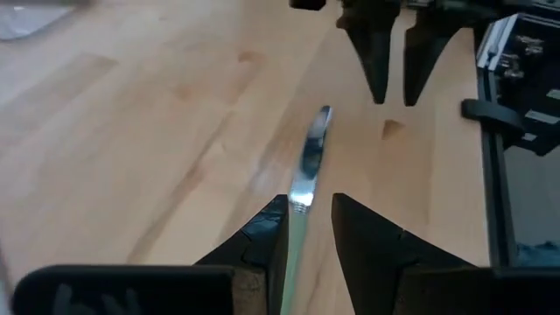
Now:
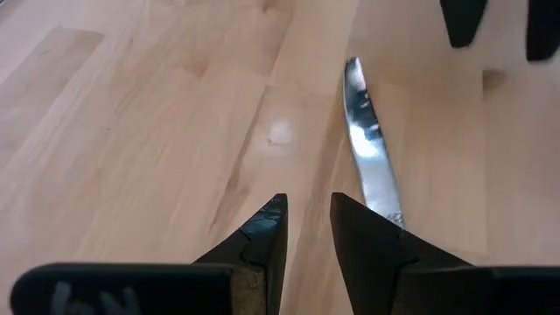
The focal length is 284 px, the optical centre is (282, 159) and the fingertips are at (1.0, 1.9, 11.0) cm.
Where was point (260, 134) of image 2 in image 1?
[218, 142]
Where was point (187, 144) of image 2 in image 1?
[162, 144]
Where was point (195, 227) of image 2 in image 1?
[155, 200]
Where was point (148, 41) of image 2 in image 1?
[150, 70]
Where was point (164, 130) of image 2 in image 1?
[147, 133]
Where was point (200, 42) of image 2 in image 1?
[189, 76]
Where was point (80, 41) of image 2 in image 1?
[98, 64]
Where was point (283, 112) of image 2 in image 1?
[238, 129]
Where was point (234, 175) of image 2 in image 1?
[192, 168]
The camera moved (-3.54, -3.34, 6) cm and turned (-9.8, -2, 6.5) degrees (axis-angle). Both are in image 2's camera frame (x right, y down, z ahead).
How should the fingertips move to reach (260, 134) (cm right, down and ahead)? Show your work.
Match in image 1: (218, 142)
Lens distortion: small
With the camera's turn undone = (218, 142) rotated by (9.8, 2, -6.5) degrees = (223, 100)
Parallax in x = 223 - 260 = -37 px
Pixels from centre = 223 - 282 = -59 px
Depth = (focal length * move right - pixels from centre * move ahead) / parallax = (284 * (-3.54) - (-59) * 6) / (-37) = (-1005.36 - (-354)) / (-37) = -651.36 / (-37) = 17.6 cm
Right of the camera = (x - centre x) * depth / focal length = (260 - 282) * 17.6 / 284 = -1.4 cm
Down from the camera = (y - centre y) * depth / focal length = (134 - 159) * 17.6 / 284 = -1.5 cm
From the fingertips = (right, down, depth) - fingertips = (-1.4, -1.5, 17.6) - (1.0, 1.9, 11.0) = (-2.4, -3.4, 6.6) cm
Is that point where the fingertips would close? no
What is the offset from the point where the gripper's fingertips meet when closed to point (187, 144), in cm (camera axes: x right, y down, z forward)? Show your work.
Match in image 1: (162, 144)
Lens distortion: small
With the camera's turn undone = (162, 144) rotated by (9.8, 2, -6.5) degrees = (168, 108)
Parallax in y = 108 - 144 = -36 px
Pixels from centre = 108 - 159 = -51 px
Depth = (focal length * move down - pixels from centre * move ahead) / parallax = (284 * (-3.34) - (-51) * 6) / (-36) = (-948.56 - (-306)) / (-36) = -642.56 / (-36) = 17.8 cm
Right of the camera = (x - centre x) * depth / focal length = (187 - 282) * 17.8 / 284 = -6.0 cm
Down from the camera = (y - centre y) * depth / focal length = (144 - 159) * 17.8 / 284 = -0.9 cm
From the fingertips = (right, down, depth) - fingertips = (-6.0, -0.9, 17.8) - (1.0, 1.9, 11.0) = (-7.0, -2.8, 6.8) cm
Is that point where the fingertips would close? no
